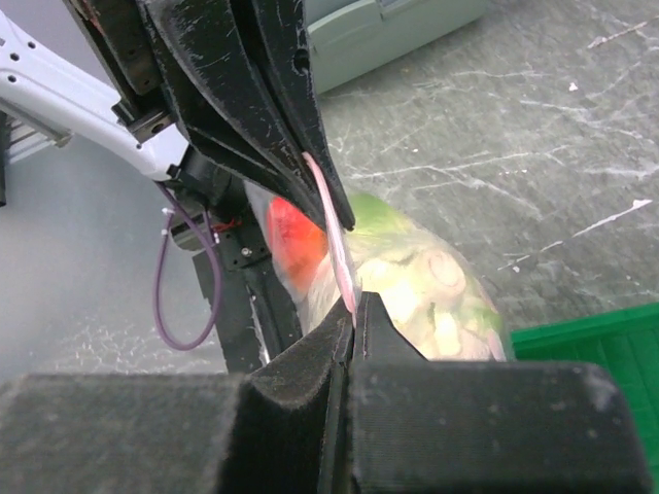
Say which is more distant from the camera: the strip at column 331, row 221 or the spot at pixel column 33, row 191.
The spot at pixel column 33, row 191.
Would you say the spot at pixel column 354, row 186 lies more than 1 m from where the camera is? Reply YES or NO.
NO.
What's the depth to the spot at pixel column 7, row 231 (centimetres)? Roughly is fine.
77 cm.
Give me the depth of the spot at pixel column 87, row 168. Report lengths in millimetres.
755 mm.
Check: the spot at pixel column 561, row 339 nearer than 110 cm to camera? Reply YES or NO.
YES.
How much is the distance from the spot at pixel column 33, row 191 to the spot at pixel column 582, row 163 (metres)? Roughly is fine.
0.83 m.
